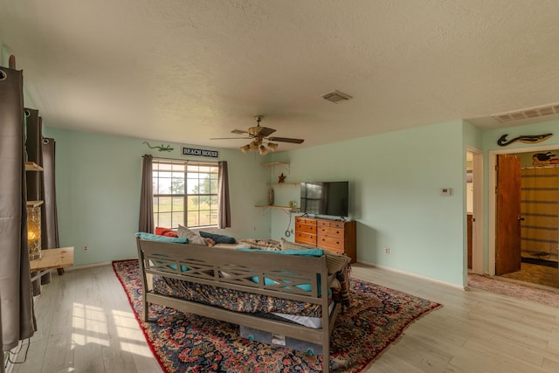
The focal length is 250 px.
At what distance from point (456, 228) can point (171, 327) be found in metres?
3.92

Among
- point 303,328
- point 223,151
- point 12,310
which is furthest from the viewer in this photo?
point 223,151

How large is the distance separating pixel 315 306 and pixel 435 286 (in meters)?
2.72

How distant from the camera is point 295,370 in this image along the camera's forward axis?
1991 mm

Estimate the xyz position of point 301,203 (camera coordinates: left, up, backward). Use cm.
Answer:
(-51, -38, -583)

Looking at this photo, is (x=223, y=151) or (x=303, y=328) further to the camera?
(x=223, y=151)

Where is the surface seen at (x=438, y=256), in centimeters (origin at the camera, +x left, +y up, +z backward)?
(-243, -107, -387)

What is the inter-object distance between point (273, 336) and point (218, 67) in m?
2.38

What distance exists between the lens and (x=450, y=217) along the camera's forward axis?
3.75m

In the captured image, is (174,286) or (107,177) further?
(107,177)

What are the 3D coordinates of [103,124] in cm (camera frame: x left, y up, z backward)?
(281, 99, -405)

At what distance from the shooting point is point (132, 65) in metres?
2.16

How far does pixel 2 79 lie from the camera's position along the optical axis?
4.51ft

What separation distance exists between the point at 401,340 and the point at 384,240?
2.32 metres

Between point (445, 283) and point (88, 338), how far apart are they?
4515mm

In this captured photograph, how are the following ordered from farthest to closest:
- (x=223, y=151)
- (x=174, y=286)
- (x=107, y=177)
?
(x=223, y=151), (x=107, y=177), (x=174, y=286)

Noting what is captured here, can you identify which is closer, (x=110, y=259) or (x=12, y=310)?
(x=12, y=310)

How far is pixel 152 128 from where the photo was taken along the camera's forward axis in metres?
4.34

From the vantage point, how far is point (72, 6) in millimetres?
1448

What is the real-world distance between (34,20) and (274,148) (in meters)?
2.54

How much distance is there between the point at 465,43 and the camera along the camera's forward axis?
1.78 m

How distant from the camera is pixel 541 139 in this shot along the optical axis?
3.69 meters

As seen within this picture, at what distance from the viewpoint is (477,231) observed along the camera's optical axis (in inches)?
171
